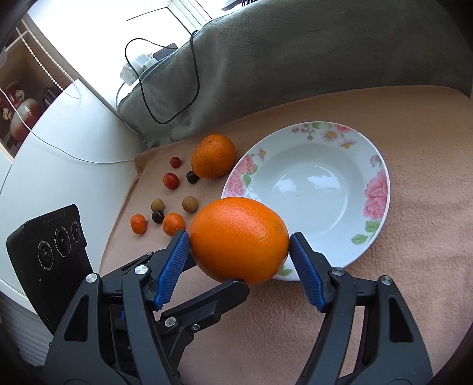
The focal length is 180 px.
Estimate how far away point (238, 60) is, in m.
0.221
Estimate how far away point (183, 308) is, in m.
0.079
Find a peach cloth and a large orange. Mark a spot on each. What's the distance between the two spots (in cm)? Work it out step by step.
Peach cloth: at (255, 340), depth ≈ 12.5 cm
Large orange: at (239, 238), depth ≈ 9.9 cm
Offset in the image plane ≈ 11.5 cm
Depth offset = 12.5 - 9.9 = 2.6 cm
Straight-line distance = √(offset in the image plane² + depth offset²) = √(11.5² + 2.6²) = 11.8 cm
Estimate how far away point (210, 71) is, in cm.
25.8
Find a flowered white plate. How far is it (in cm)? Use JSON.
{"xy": [319, 174], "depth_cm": 19.0}
